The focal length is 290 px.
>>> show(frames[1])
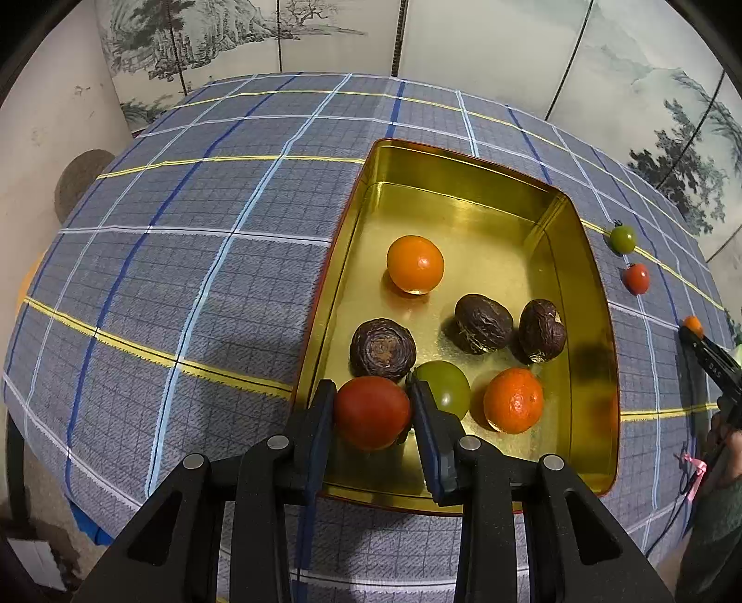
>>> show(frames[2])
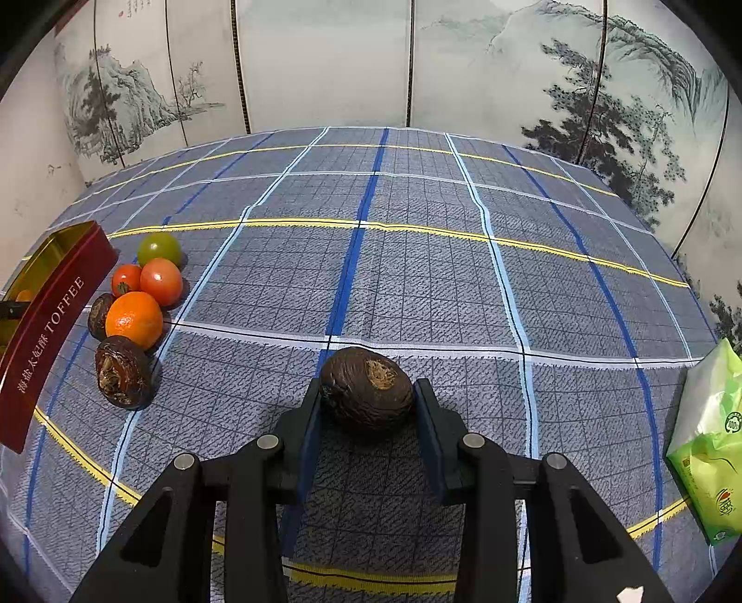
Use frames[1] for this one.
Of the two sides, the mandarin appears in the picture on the right.
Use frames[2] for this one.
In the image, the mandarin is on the left.
